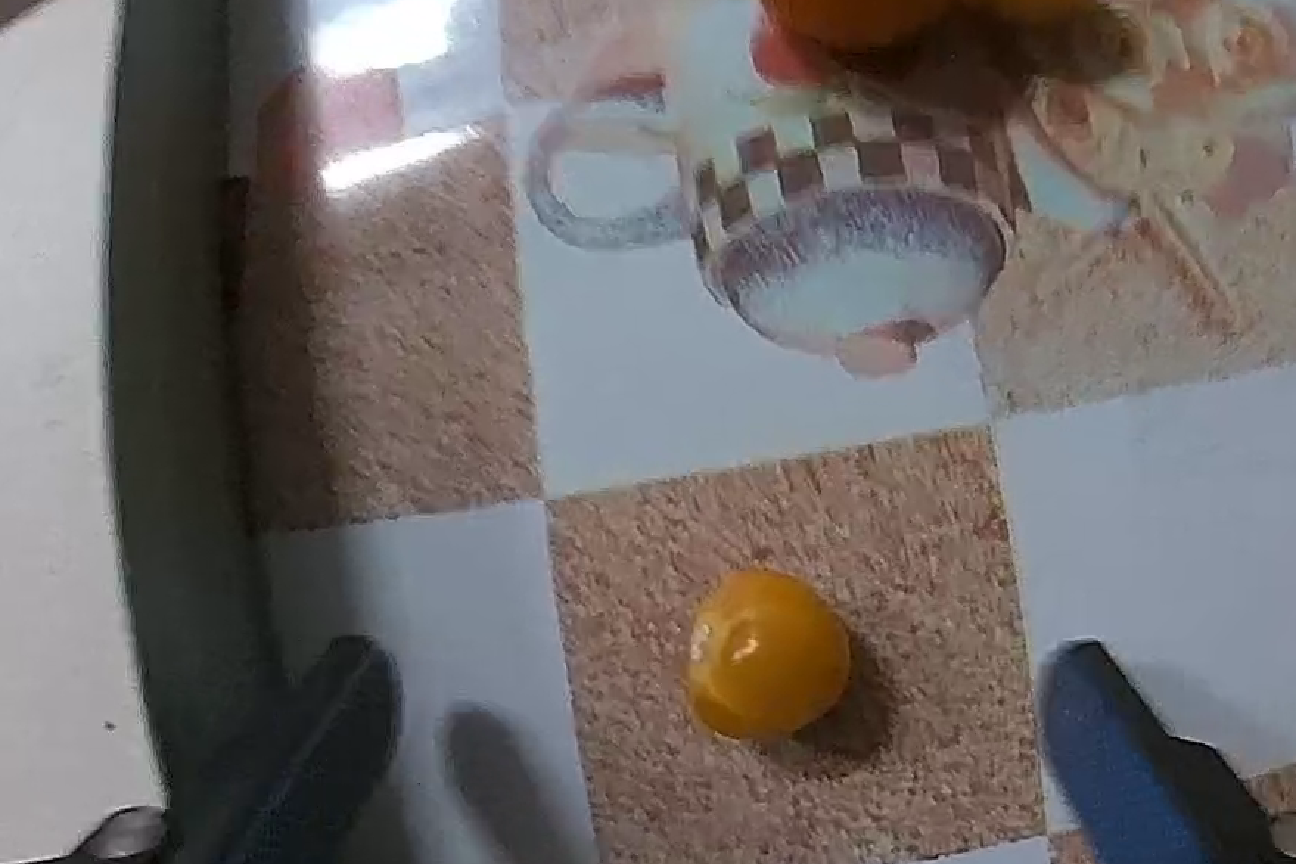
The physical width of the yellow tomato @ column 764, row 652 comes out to 0.020 metres.
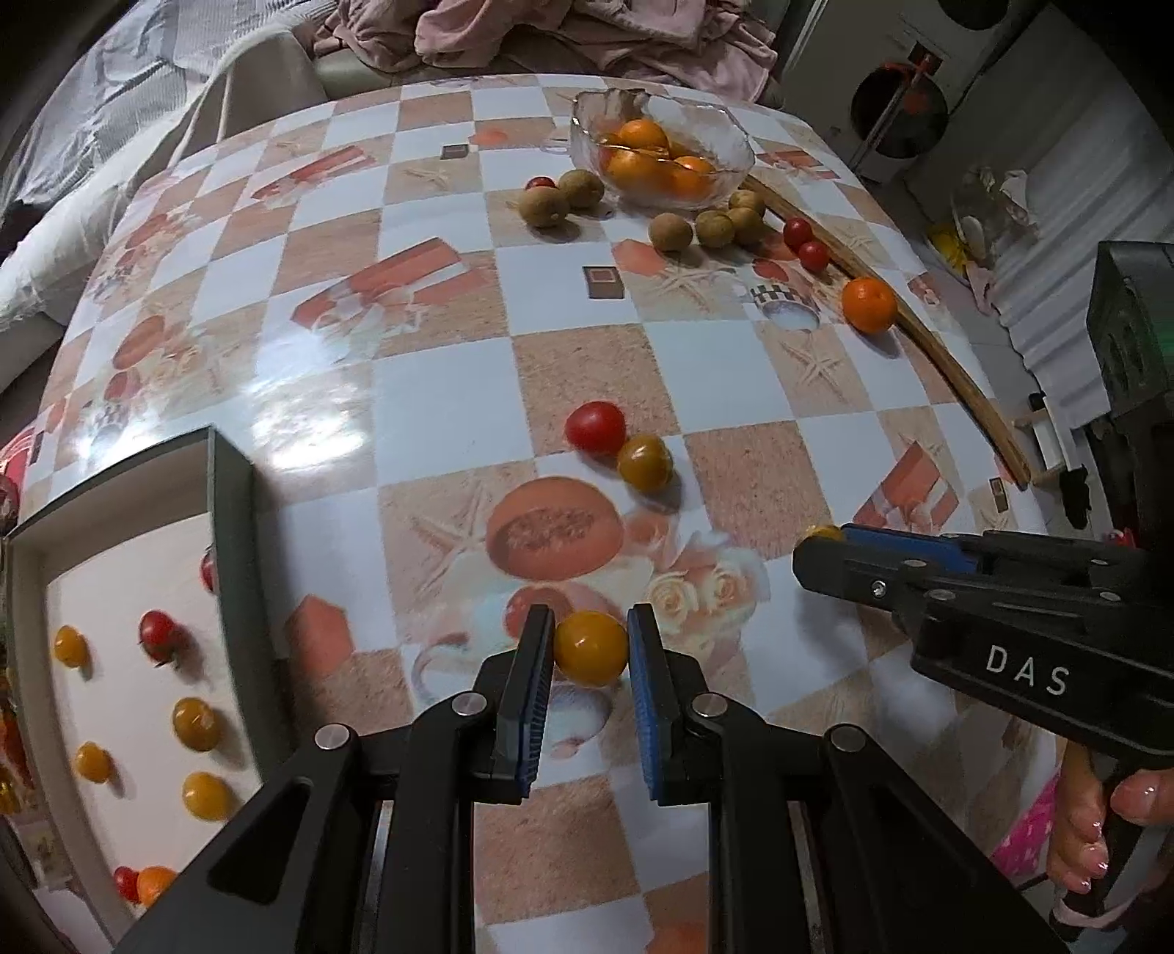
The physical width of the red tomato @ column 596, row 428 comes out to 0.024 metres.
